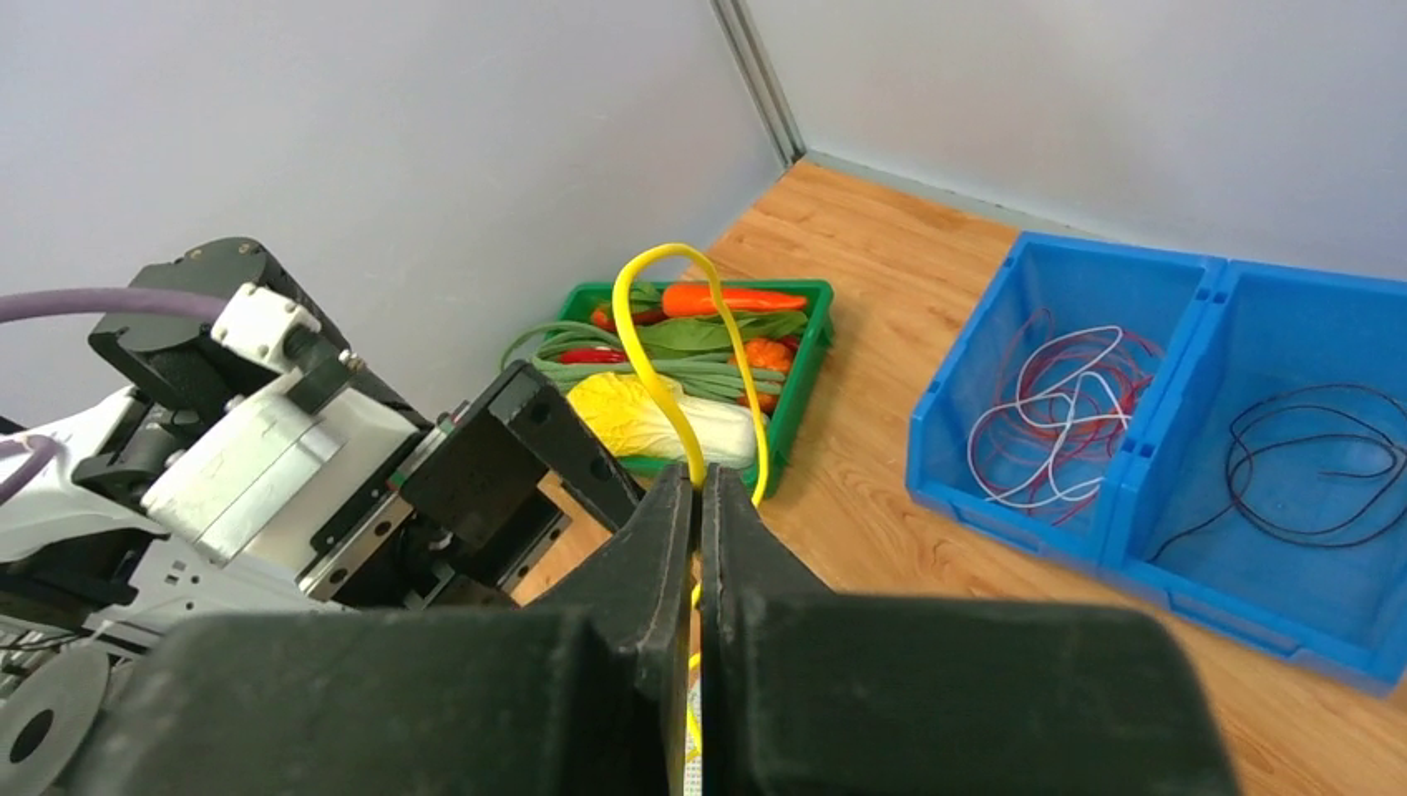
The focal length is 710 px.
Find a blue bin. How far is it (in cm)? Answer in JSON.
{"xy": [1100, 282], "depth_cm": 58.7}
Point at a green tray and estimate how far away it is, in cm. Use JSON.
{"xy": [588, 297], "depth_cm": 93.1}
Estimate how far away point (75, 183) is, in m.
0.615
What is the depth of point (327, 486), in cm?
22.2
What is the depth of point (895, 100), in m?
0.802
